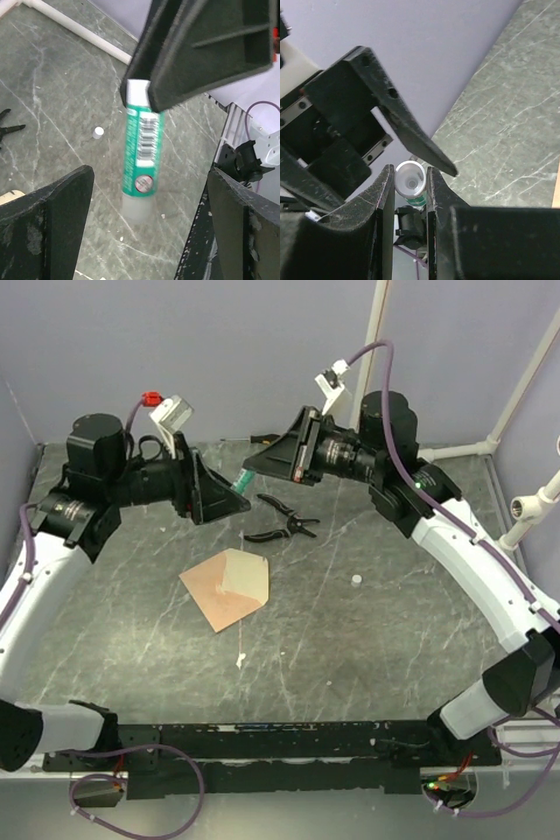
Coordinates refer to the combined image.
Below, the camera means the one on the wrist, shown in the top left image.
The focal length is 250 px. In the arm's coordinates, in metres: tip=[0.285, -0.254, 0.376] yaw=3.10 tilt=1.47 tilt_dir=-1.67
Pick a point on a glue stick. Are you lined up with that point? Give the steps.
Glue stick: at (141, 157)
Where the gripper would land if lowered vertically: (58, 253)
Gap right in the picture ≈ -0.015 m (as if seen from straight overhead; perspective puts the point's pixel right of the landing spot)
Gap up in the picture ≈ -0.006 m (as if seen from straight overhead; perspective puts the point's pixel above the landing spot)
Picture right, in the arm's axes = (cos(yaw), sin(yaw)) = (cos(3.10), sin(3.10)) = (-0.999, 0.042)
Picture up, in the arm's axes = (-sin(yaw), cos(yaw)) = (-0.042, -0.999)
Move = gap right · picture right + gap up · picture up = -0.015 · (-0.999, 0.042) + (-0.006) · (-0.042, -0.999) = (0.015, 0.005) m
New position = tip + move = (0.285, -0.254) + (0.015, 0.005) = (0.300, -0.249) m
Length of the move = √(0.015² + 0.005²) = 0.016 m
Lined up (within 0.02 m)? 0.016 < 0.02, so yes
